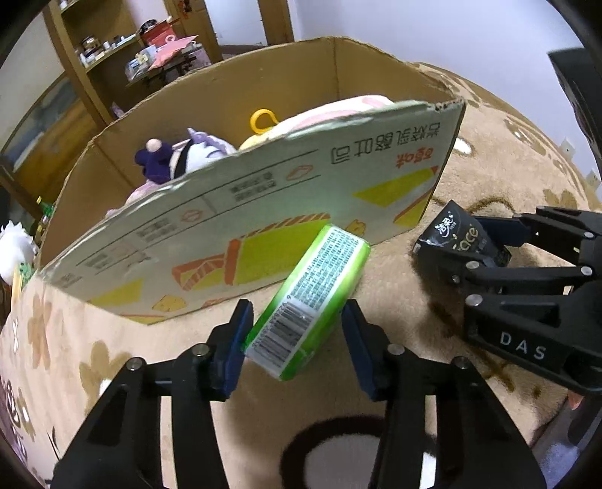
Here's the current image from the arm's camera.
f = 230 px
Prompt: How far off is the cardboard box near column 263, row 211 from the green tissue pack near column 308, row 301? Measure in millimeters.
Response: 42 millimetres

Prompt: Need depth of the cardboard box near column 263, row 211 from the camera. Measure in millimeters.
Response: 91 millimetres

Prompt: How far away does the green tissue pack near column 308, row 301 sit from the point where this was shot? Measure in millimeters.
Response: 97 millimetres

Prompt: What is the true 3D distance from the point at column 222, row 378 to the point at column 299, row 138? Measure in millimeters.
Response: 82 millimetres

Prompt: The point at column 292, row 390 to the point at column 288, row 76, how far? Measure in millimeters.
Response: 239 millimetres

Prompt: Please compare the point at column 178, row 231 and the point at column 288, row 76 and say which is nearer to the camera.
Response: the point at column 178, row 231

